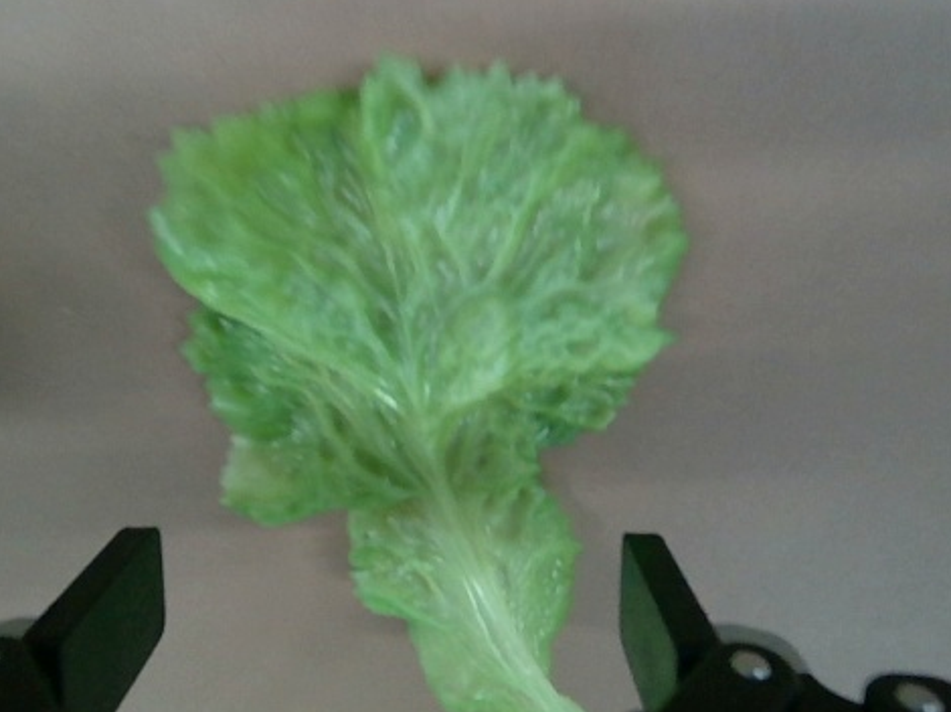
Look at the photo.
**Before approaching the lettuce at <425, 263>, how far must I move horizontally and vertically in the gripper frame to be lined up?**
The gripper should go 0.01 m right and 0.06 m up.

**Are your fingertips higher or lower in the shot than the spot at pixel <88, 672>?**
The fingertips are higher in the shot.

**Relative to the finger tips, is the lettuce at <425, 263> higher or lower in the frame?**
In the frame, the lettuce at <425, 263> appears higher than the finger tips.

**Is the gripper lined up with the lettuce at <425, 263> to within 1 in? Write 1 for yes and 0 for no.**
0

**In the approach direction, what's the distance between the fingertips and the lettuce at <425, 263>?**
Around 0.01 m forward.

